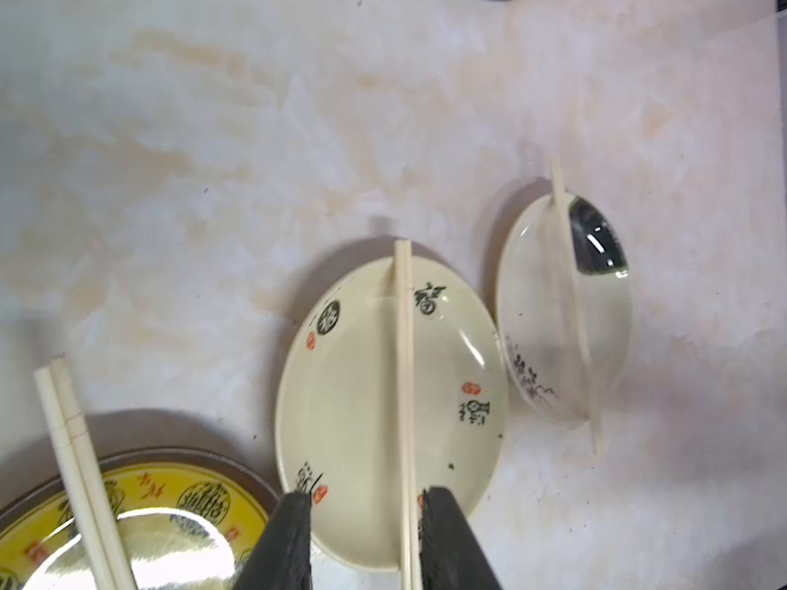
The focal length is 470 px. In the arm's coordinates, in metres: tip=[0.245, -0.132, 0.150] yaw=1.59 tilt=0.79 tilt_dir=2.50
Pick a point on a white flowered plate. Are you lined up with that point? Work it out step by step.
White flowered plate: at (335, 403)
Where the gripper would land if it went straight down: (197, 408)
Error right in the image: about 0.068 m
Error up in the image: about -0.004 m
Image right, in the arm's axes = (cos(yaw), sin(yaw)) = (cos(1.59), sin(1.59)) = (-0.019, 1.000)
Image up, in the arm's axes = (-sin(yaw), cos(yaw)) = (-1.000, -0.019)
Move = error right * image right + error up * image up = 0.068 * (-0.019, 1.000) + (-0.004) * (-1.000, -0.019) = (0.003, 0.068) m
Goal = tip + move = (0.245, -0.132) + (0.003, 0.068) = (0.248, -0.064) m
Distance to move = sqrt(0.003^2 + 0.068^2) = 0.068 m
Lined up (within 0.02 m)? 0.068 >= 0.02, so no
